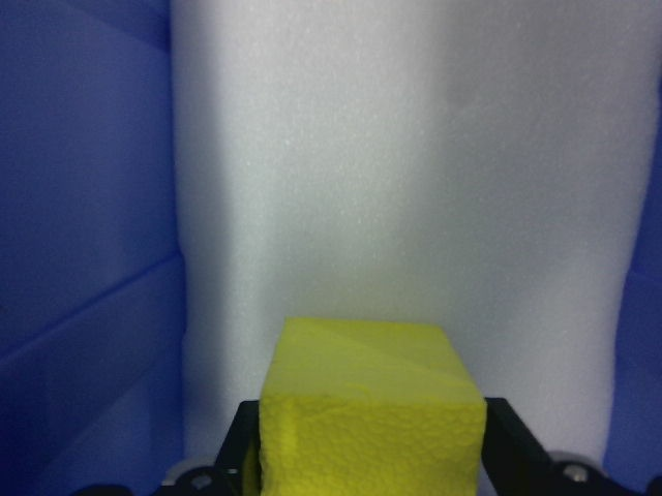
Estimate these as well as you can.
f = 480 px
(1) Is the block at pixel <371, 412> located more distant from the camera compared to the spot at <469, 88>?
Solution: no
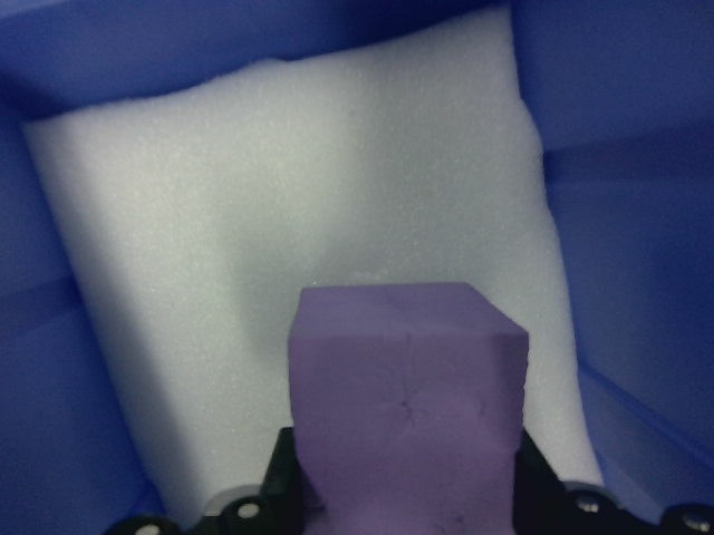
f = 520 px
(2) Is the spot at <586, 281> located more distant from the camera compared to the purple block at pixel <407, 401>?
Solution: yes
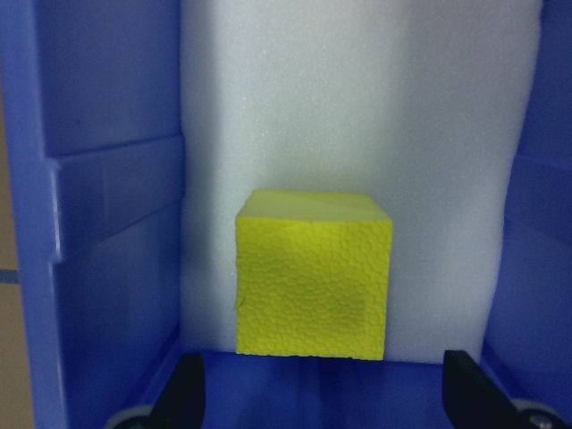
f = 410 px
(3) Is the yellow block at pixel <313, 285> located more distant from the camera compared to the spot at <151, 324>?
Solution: no
